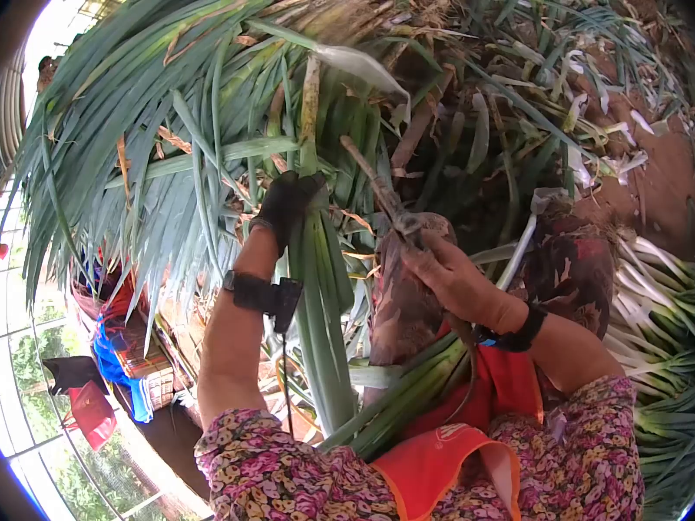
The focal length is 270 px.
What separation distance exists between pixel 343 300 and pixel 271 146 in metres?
0.26

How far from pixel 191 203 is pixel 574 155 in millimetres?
931

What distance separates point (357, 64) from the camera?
1.315ft

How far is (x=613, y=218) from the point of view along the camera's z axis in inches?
18.84

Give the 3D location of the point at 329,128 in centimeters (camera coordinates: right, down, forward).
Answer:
(-3.5, -24.2, 45.0)

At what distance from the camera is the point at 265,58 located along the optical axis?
391mm

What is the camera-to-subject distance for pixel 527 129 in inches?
19.50

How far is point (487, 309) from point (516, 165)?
0.51m

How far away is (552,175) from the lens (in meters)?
0.53

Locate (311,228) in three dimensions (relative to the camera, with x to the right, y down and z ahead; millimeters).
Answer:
(-48, -44, 358)

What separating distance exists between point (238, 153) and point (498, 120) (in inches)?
24.02

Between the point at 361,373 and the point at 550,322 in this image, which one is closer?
the point at 550,322

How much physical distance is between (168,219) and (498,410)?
0.64 m

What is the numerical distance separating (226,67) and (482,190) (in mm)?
660

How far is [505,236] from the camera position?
554 mm

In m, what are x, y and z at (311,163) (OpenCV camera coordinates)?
(-0.053, -0.141, 0.372)

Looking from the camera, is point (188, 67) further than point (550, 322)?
Yes

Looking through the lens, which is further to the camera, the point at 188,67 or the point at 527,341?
the point at 188,67

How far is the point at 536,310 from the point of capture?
0.22 m

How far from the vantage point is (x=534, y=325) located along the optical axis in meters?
0.22

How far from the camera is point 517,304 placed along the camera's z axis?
0.756ft
